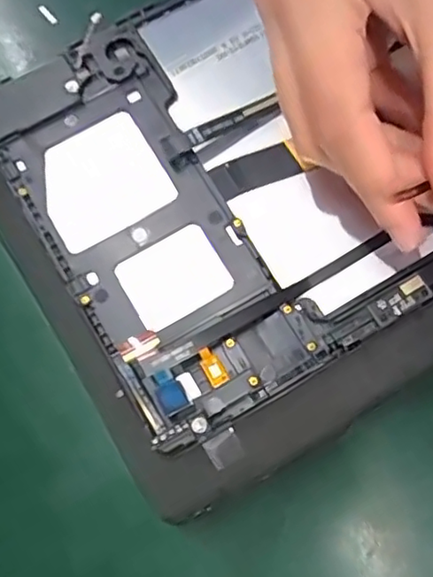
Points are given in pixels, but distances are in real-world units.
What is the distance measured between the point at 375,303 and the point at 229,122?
0.084 meters

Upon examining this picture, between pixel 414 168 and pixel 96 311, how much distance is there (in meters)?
0.114

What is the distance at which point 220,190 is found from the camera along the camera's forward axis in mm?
218

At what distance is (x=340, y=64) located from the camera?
0.552 ft

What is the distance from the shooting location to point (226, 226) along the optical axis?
0.213 m

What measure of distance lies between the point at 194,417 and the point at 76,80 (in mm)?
132

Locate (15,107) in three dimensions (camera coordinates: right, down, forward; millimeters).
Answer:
(-69, -62, 238)

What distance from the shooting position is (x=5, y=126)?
0.237 metres

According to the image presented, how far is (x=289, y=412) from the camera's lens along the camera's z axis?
18.8cm

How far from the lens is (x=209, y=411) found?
7.37 inches

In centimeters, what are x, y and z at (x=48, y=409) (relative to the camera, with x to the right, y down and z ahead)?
(-6.1, 4.7, 23.1)

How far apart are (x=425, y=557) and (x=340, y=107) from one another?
5.82 inches

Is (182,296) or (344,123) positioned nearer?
(344,123)

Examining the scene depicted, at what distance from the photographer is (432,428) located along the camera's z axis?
0.202 metres

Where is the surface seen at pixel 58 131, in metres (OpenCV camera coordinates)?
(-0.054, -0.054, 0.235)

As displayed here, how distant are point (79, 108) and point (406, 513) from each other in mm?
188

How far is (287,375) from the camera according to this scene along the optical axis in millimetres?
189

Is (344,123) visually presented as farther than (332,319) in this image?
No

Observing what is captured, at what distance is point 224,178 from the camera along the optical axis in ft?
0.721

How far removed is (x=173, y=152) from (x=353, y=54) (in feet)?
0.242
